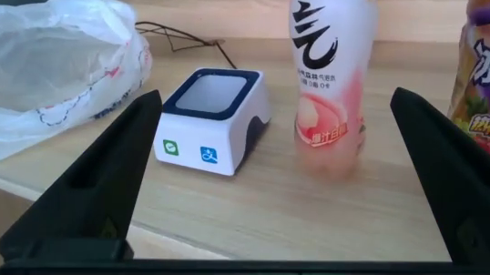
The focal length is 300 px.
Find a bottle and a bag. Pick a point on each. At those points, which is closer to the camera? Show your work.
Bottle: pixel (333, 3), depth ≈ 19.5 cm
Bag: pixel (58, 55), depth ≈ 56.7 cm
Compare the depths: 19.5 < 56.7
Closer: bottle
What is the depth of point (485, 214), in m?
0.071
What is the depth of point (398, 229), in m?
0.238
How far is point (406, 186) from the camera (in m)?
0.272
